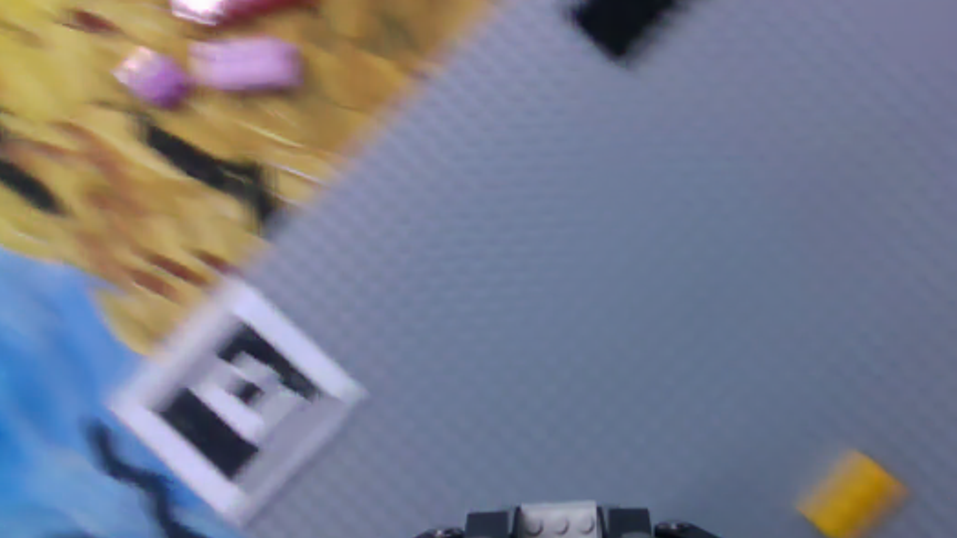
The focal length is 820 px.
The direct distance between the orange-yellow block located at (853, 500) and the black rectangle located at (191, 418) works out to ten inches.
